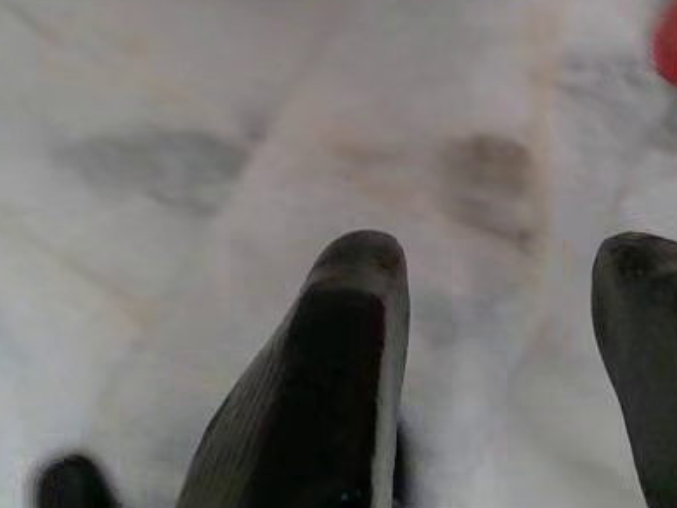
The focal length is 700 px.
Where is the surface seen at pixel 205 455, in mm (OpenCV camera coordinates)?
(-12, 18, 67)

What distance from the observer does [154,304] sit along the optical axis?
684 mm

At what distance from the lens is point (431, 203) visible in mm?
660

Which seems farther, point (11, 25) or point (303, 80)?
point (11, 25)

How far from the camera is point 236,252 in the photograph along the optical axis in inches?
26.71

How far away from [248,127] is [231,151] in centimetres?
3.0

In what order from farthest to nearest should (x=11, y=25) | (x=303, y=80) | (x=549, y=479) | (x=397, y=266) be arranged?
1. (x=11, y=25)
2. (x=303, y=80)
3. (x=549, y=479)
4. (x=397, y=266)

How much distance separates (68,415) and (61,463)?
0.140ft

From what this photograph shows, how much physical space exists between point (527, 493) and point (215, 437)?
623 mm

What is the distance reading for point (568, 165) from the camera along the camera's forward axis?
0.646 meters

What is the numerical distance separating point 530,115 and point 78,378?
1.623ft

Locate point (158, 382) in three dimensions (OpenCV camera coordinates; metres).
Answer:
(-0.165, 0.118, 0.678)

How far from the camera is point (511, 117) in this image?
65.7cm

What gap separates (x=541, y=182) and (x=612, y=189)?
6.7cm

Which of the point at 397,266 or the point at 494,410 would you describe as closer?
the point at 397,266

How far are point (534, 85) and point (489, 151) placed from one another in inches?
3.11

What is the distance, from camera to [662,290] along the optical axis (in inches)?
3.00

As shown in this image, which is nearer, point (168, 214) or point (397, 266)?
point (397, 266)

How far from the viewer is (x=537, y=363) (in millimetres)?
637

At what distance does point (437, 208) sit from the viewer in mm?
659

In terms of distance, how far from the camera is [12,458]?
693 millimetres

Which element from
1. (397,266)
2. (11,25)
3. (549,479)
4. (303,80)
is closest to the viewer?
(397,266)

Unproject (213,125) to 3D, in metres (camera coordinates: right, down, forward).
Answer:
(-0.123, -0.129, 0.710)
